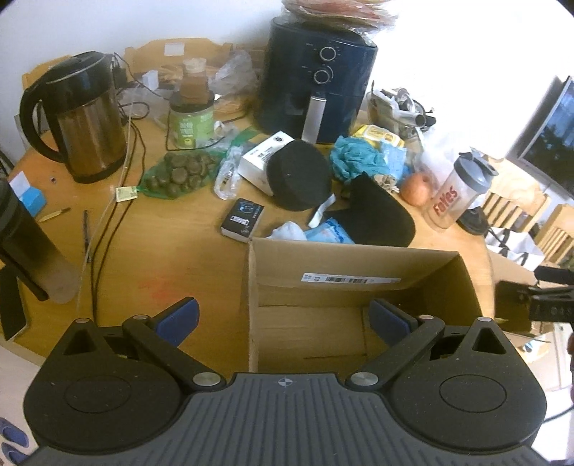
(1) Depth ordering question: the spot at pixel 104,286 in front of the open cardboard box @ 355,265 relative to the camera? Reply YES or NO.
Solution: NO
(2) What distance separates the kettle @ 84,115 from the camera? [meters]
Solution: 0.353 m
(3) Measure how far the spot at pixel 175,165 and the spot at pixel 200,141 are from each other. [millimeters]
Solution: 100 mm
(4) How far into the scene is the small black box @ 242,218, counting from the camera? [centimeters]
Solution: 44.0 cm
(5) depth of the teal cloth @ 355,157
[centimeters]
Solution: 50.2 cm
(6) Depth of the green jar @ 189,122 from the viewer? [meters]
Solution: 0.493 m
